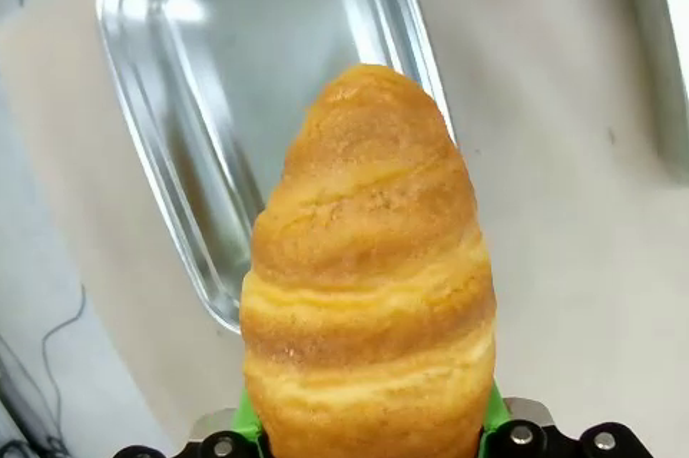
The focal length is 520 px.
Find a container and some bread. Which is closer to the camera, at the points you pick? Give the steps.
Container: at (232, 67), depth ≈ 25.2 cm
Bread: at (367, 314), depth ≈ 9.7 cm
Depths: 9.7 < 25.2
Closer to the camera: bread
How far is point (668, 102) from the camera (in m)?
0.21
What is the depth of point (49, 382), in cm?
147.1
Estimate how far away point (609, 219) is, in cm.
26.0
